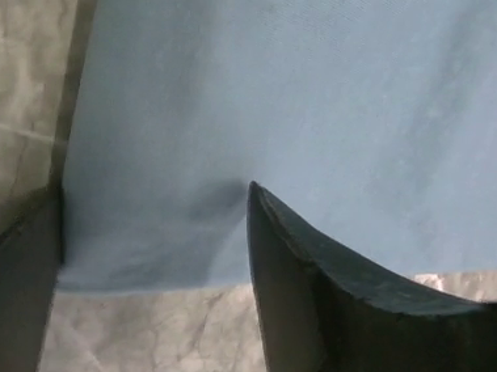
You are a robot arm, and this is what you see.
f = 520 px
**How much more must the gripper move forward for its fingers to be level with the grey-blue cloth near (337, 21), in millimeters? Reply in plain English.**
To be level with the grey-blue cloth near (337, 21), the gripper must still advance 46 mm.

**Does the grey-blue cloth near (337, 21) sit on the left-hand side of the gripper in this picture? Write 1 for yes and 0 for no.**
0

